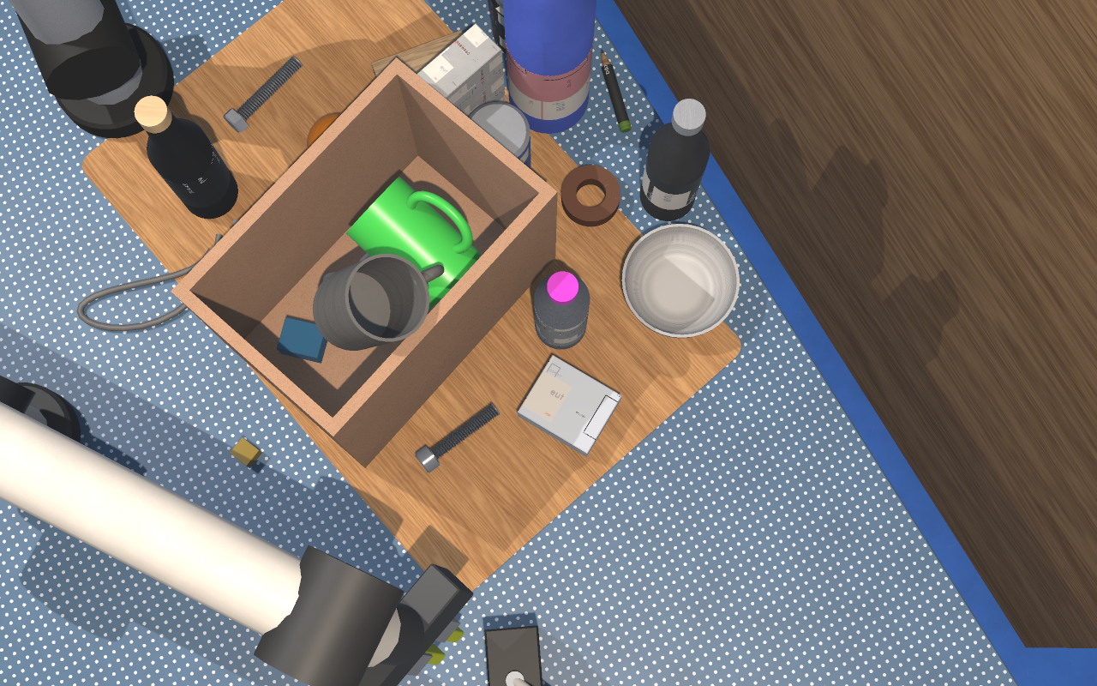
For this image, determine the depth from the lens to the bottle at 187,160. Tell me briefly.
Estimated at 1.33 meters.
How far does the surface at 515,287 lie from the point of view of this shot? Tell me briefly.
Roughly 1.40 meters from the viewpoint.
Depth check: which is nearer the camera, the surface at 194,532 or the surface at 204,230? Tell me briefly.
Going with the surface at 194,532.
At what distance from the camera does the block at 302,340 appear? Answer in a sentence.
It's roughly 1.41 meters from the lens.
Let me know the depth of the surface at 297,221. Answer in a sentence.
It's 1.33 meters away.
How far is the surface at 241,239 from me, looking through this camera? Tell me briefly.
Close to 1.25 meters.
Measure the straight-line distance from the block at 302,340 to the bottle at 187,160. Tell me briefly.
Looks like 0.22 meters.
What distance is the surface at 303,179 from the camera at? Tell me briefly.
Roughly 1.27 meters.
